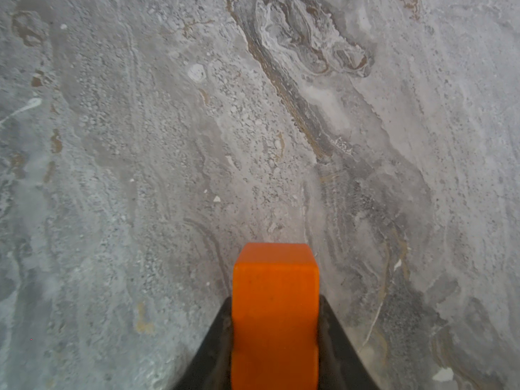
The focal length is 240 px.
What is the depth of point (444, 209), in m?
0.146
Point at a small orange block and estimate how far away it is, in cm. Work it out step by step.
Pixel: (274, 298)
Edges: (232, 316), (317, 317)
Size in pixels = √((317 - 232)² + (317 - 316)²) = 85 px
True size ≈ 2.7 cm
Distance = focal length · true size / size in pixels = 240 · 2.7 / 85 = 7.6 cm
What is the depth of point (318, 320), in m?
0.079
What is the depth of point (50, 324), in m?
0.113
